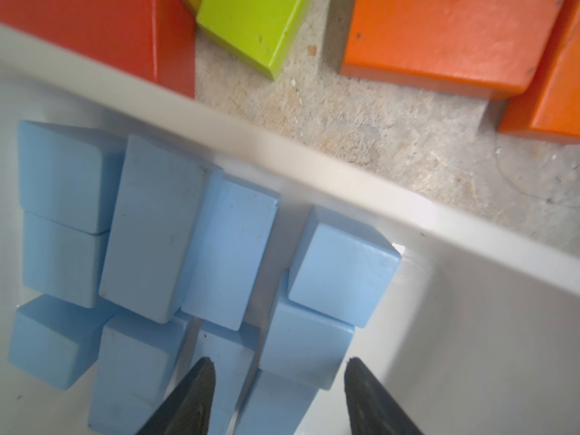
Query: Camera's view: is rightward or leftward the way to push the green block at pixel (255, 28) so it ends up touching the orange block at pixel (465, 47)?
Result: rightward
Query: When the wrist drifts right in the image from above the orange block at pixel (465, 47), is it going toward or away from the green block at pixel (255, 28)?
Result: away from
